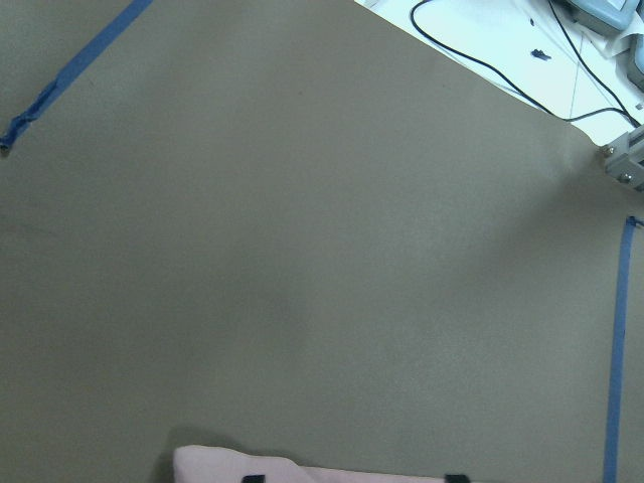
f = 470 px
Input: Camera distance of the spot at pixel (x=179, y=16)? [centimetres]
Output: Approx. 32.0 centimetres.
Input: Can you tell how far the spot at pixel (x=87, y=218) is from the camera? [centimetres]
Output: Approx. 24.7 centimetres.
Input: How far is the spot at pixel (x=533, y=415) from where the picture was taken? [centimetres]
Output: Approx. 28.5 centimetres.
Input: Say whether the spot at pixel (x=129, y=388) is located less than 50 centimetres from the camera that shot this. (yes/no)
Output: Yes.
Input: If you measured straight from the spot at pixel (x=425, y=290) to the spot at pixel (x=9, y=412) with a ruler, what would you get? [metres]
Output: Approx. 0.226 metres.
